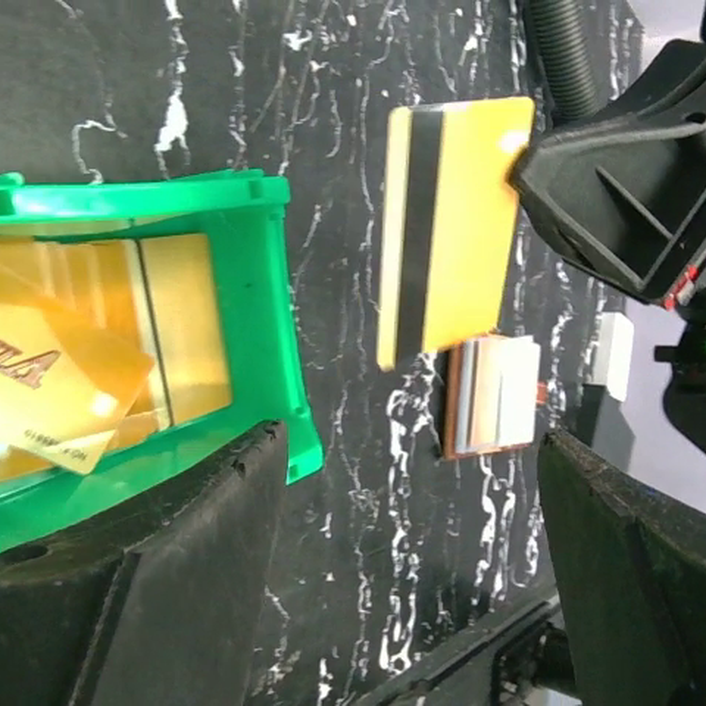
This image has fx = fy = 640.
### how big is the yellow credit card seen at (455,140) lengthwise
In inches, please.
about 3.2in

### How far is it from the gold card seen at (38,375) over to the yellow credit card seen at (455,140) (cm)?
about 17.5cm

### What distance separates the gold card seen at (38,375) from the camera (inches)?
about 9.3in

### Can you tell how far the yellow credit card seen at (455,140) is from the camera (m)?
about 0.189m

